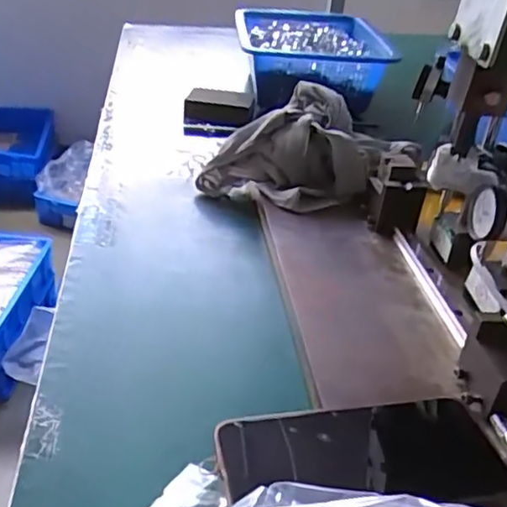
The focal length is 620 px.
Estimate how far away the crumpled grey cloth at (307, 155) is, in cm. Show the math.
Opposite edges: (195, 186), (420, 150)
Real size ≈ 25.3 cm
Size in pixels = √((420 − 195)² + (186 − 150)²) = 228 px
Distance = focal length × real size ÷ size in pixels = 620 × 25.3 ÷ 228 = 68.8 cm
